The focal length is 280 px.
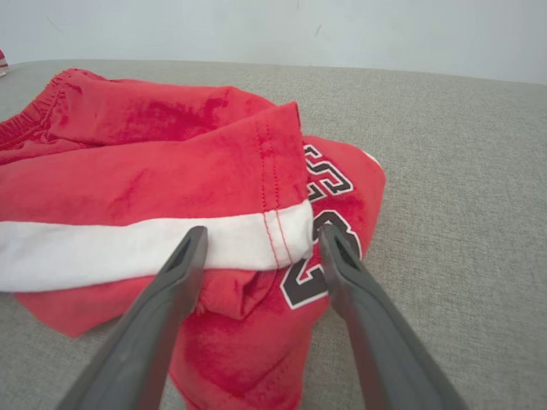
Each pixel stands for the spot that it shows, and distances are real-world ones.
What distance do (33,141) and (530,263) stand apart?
0.31m

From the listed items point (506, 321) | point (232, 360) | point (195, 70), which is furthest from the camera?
point (195, 70)

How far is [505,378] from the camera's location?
0.322 ft

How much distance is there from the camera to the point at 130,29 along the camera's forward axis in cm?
56.8

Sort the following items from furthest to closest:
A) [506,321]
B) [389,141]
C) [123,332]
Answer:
[389,141] > [506,321] > [123,332]

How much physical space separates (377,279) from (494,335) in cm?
5.0

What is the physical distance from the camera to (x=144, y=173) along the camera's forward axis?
0.13 m

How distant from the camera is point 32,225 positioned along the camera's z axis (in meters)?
0.12

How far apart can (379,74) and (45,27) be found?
2.449 ft

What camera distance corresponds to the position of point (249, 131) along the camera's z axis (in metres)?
0.13

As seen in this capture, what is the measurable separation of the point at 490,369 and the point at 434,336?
0.02 metres

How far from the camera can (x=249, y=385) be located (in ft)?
0.29

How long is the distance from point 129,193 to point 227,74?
236mm

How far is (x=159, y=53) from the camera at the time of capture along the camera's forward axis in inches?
22.91

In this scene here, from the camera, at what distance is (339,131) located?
0.21m

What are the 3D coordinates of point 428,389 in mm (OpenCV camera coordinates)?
(31, 37, 53)

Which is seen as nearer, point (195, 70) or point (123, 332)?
point (123, 332)

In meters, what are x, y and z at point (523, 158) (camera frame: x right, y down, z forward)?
(0.164, -0.031, 0.182)

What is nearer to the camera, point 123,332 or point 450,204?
point 123,332

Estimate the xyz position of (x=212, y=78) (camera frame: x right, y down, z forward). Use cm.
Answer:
(-6.5, -13.6, 31.1)

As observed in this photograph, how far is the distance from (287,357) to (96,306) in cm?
8.4

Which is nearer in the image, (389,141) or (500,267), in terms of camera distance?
(500,267)

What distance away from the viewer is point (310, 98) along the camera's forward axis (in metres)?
0.26
